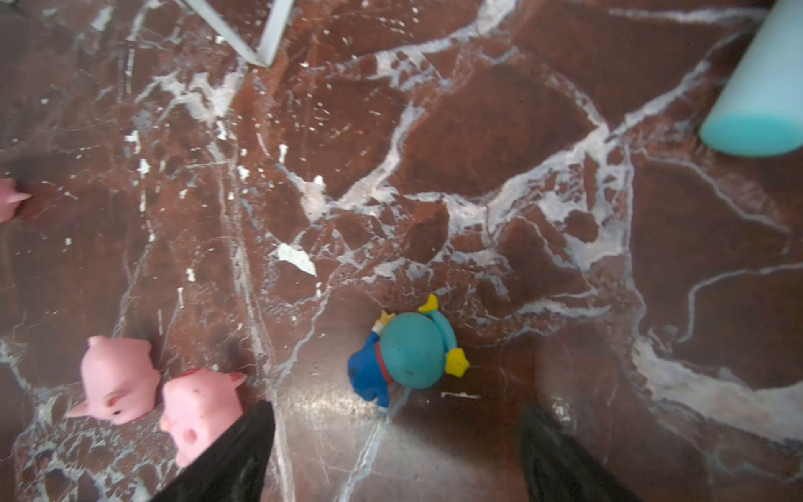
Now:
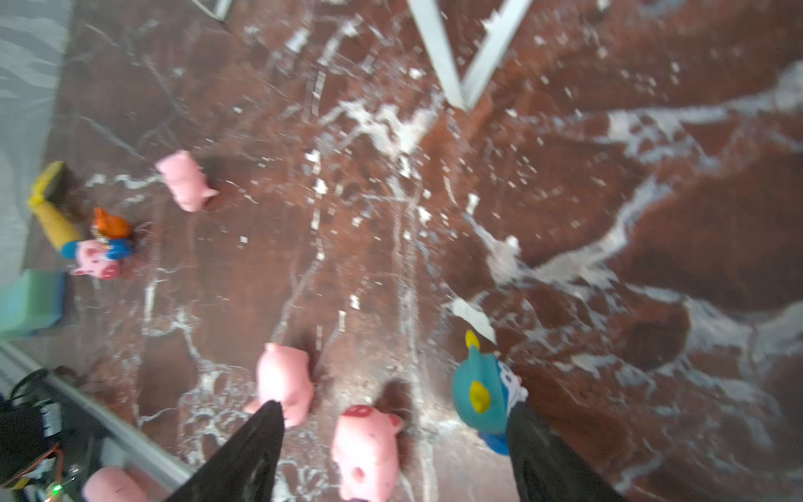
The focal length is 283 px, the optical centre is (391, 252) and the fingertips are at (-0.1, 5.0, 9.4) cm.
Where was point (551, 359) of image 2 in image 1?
[360, 276]
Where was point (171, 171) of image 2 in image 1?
out of view
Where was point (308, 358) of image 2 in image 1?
[150, 346]
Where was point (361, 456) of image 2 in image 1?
[188, 415]
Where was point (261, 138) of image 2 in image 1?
[74, 127]
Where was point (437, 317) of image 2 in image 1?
[266, 266]
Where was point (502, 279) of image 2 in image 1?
[314, 216]
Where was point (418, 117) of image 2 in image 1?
[228, 80]
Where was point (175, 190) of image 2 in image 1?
out of view
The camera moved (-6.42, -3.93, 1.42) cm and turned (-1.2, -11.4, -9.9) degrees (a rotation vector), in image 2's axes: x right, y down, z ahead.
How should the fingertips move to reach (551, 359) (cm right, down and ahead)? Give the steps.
Match in image 1: (360, 276)
Lens distortion: small
Corrected for the turn = (360, 276) rotated by (1.2, 11.4, 9.9) degrees = (413, 269)
Shift in x = 413 - 551 = -138 px
Pixels from centre = 413 - 391 = 22 px
Depth = (focal length * move right - pixels from centre * move ahead) / shift = (283 * (-6.42) - 22 * 1.42) / (-138) = (-1816.86 - 31.24) / (-138) = -1848.1 / (-138) = 13.4 cm
Right of the camera ~ 7.6 cm
Down from the camera ~ 4.8 cm
Offset = (right, down, depth) - fingertips = (7.6, 4.8, 13.4) - (-0.1, 5.0, 9.4) = (7.7, -0.2, 4.0) cm
Is that point where the fingertips would close? no
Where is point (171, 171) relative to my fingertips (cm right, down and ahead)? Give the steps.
Match in image 1: out of view, so can't triangulate
Depth ~ 22.8 cm
Right of the camera ~ -17.7 cm
Down from the camera ~ -6.2 cm
Offset = (right, down, depth) - fingertips = (-17.7, -6.2, 22.8) - (-0.1, 5.0, 9.4) = (-17.6, -11.2, 13.4) cm
Is that point where the fingertips would close? no
